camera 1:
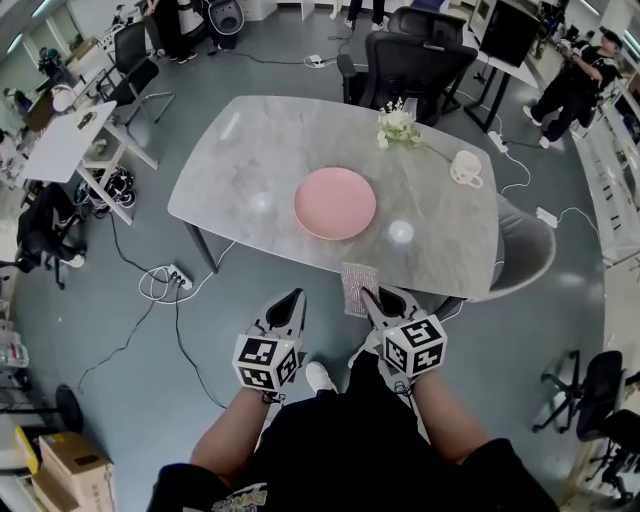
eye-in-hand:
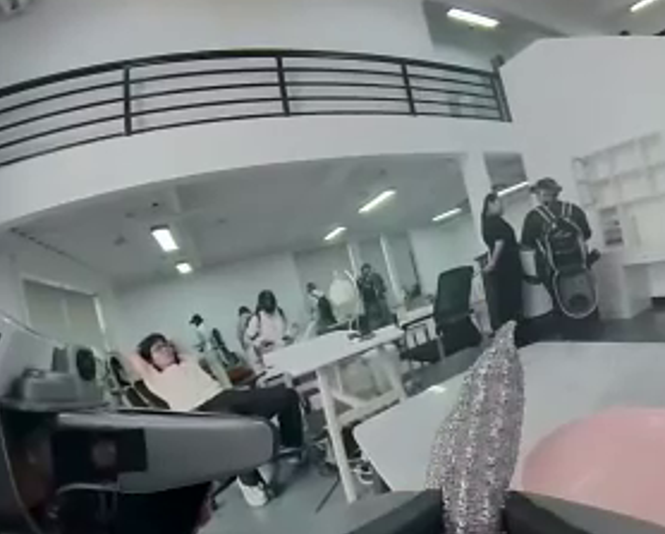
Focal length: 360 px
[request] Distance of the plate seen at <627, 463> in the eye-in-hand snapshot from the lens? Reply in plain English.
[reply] The plate seen at <627, 463> in the eye-in-hand snapshot appears at a camera distance of 1.0 feet.
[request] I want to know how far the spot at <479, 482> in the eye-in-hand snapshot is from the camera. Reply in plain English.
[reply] Looking through the camera, the spot at <479, 482> in the eye-in-hand snapshot is about 0.3 feet away.
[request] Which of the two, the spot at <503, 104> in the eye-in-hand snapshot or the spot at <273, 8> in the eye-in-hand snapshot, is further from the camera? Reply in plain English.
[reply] For the spot at <503, 104> in the eye-in-hand snapshot versus the spot at <273, 8> in the eye-in-hand snapshot, the deeper object is the spot at <503, 104> in the eye-in-hand snapshot.
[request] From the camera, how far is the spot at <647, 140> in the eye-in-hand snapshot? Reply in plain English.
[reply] Looking through the camera, the spot at <647, 140> in the eye-in-hand snapshot is about 8.8 feet away.
